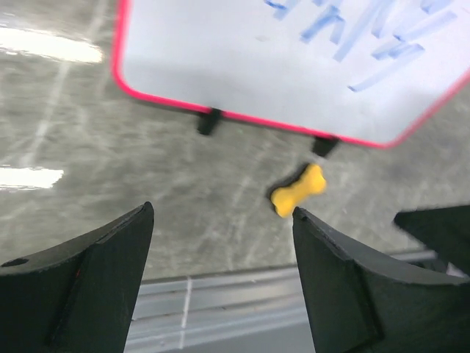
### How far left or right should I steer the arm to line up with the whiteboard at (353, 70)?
Right 11.5 centimetres

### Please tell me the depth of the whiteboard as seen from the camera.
26.7 centimetres

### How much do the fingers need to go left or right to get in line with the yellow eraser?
Right 9.6 centimetres

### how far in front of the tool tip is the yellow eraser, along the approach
13.4 centimetres

